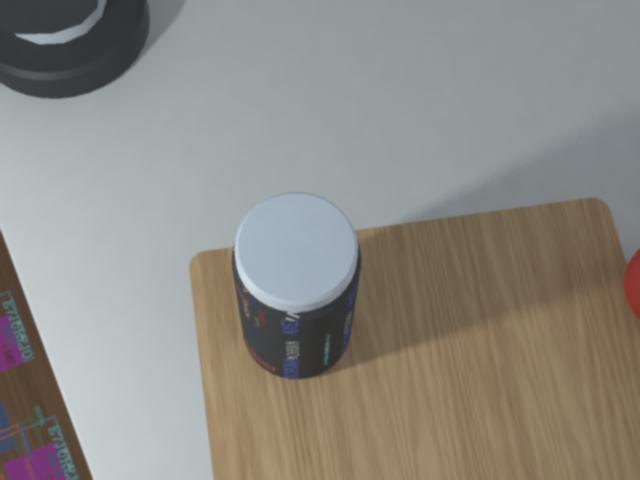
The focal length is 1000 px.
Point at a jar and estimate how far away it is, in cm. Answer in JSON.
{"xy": [296, 283], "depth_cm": 55.9}
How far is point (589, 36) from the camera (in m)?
0.81
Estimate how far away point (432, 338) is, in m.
0.71
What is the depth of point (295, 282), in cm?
55.9
